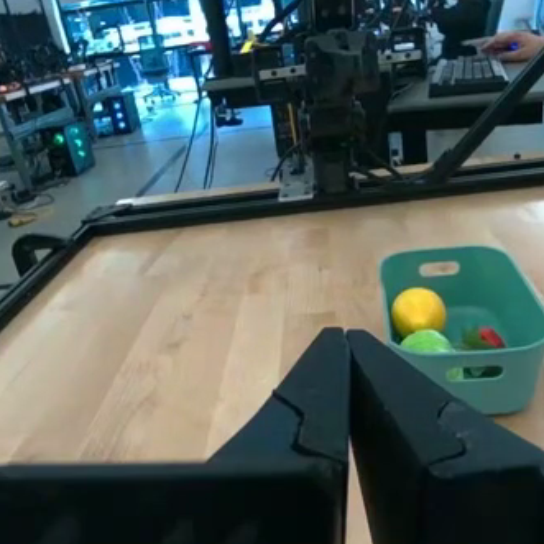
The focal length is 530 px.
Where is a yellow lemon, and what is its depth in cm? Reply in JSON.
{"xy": [419, 314], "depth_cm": 39.9}
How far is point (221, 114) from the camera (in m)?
1.303
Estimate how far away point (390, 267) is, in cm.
45.6
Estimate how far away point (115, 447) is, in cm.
36.6
